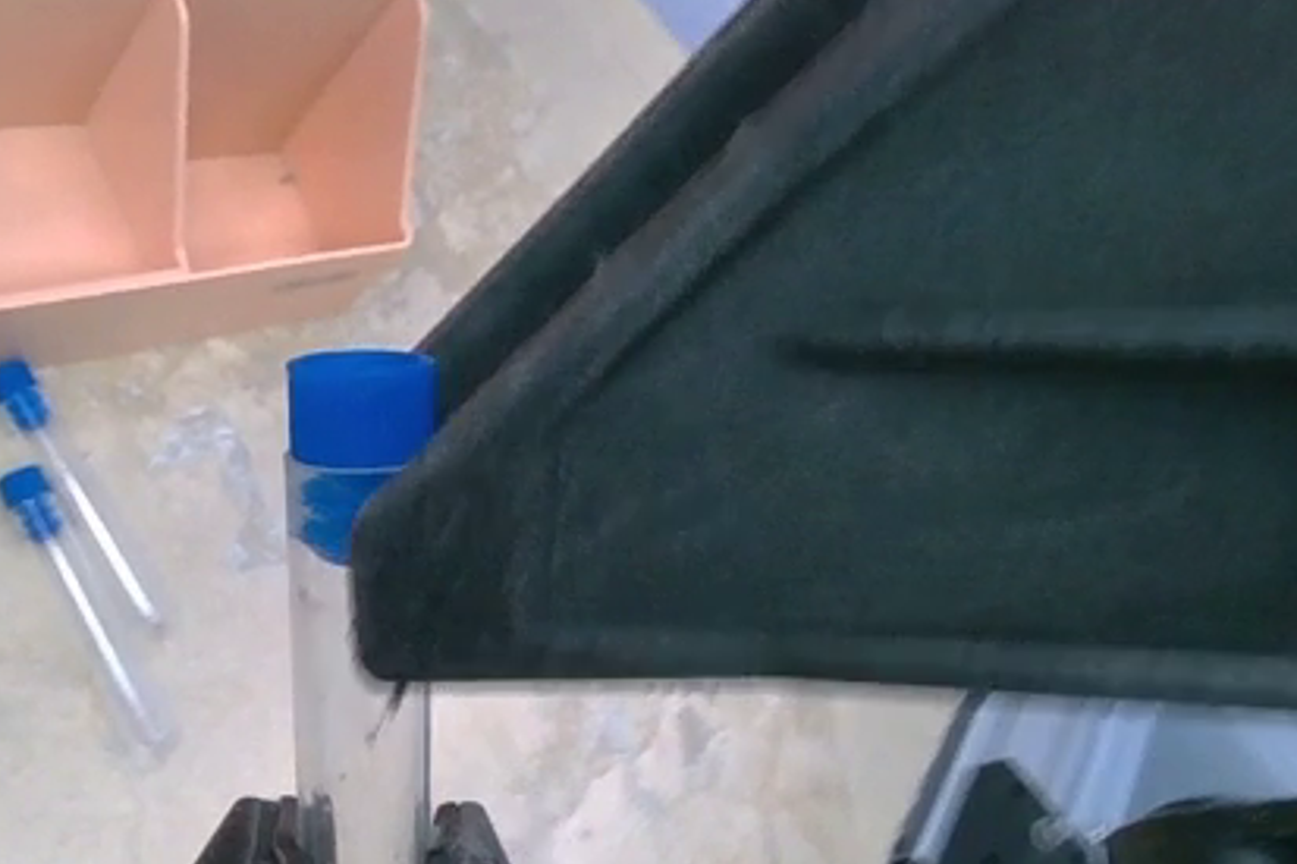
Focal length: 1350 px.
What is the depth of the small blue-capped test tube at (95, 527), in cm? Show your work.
Actual size ≈ 8.2 cm
Opposite edges: (1, 366), (152, 626)
Size in pixels = √((152 - 1)² + (626 - 366)²) = 301 px
Distance = focal length · actual size / size in pixels = 1350 · 8.2 / 301 = 36.8 cm
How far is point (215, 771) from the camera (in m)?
0.374
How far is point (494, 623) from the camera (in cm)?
9.3
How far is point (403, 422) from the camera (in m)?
0.110
